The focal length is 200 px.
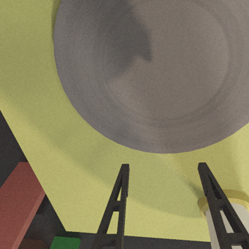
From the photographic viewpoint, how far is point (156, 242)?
233.0cm

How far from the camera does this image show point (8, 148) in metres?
1.616

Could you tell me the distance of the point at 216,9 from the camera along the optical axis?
0.173 metres

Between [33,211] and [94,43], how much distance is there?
1.442 m

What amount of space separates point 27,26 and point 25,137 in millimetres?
169

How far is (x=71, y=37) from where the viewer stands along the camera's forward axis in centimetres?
19.9

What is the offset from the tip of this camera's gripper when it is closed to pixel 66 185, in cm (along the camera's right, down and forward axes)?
(-13.3, 9.1, 26.7)

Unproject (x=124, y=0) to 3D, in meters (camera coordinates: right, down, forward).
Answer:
(0.000, -0.111, 0.180)

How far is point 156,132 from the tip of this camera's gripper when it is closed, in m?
0.143

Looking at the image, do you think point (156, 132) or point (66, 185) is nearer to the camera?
point (156, 132)

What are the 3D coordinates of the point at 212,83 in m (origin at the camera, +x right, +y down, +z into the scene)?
(0.099, -0.046, 0.218)

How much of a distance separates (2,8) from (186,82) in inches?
8.02

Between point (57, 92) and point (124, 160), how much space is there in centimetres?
14.4

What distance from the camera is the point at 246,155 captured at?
0.281 metres

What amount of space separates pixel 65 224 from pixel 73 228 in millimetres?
22

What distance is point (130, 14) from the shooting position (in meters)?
0.189

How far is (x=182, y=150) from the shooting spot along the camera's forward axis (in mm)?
264

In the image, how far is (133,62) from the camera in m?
0.217

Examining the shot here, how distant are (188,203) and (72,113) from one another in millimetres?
273

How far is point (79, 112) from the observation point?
0.815 feet

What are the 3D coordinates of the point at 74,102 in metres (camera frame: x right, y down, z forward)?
(-0.058, -0.027, 0.241)
